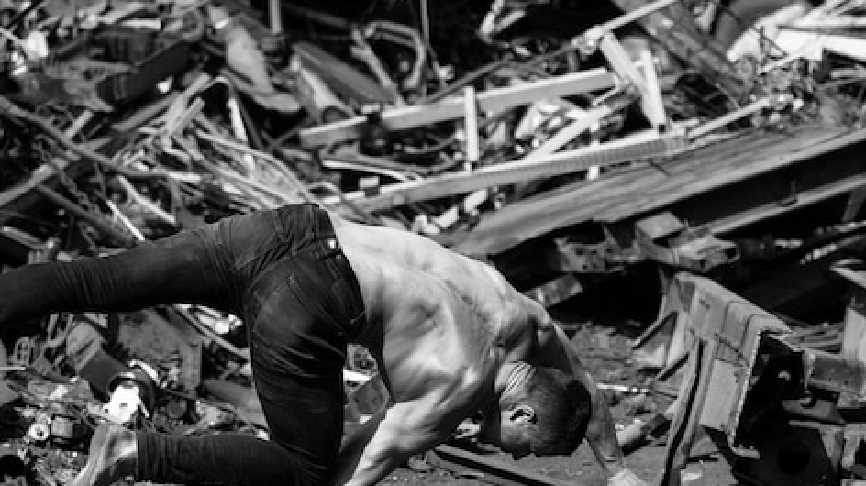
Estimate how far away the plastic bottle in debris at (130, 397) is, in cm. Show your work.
Opposite edges: (131, 360), (131, 426)
Actual size ~ 37.3 cm
Size in pixels = 426 - 360 = 66 px
Focal length ~ 1480 px
Distance from the camera = focal length * actual size / size in pixels = 1480 * 37.3 / 66 = 836.4 cm
